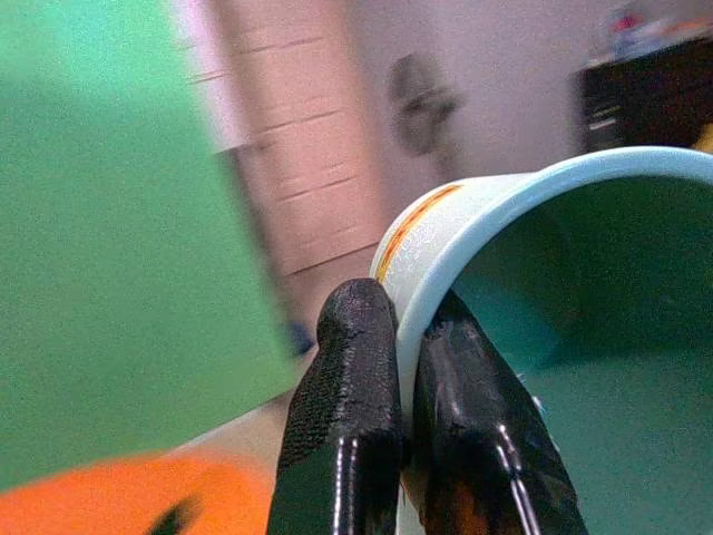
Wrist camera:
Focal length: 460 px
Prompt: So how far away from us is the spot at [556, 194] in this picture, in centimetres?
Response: 6.8 cm.

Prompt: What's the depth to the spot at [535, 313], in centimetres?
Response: 14.0 cm.

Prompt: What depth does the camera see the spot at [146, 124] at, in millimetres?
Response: 320 mm.

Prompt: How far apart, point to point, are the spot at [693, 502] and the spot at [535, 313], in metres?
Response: 0.059 m.

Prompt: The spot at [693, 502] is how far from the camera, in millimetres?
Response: 97 mm.

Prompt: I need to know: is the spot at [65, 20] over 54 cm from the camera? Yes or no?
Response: No.

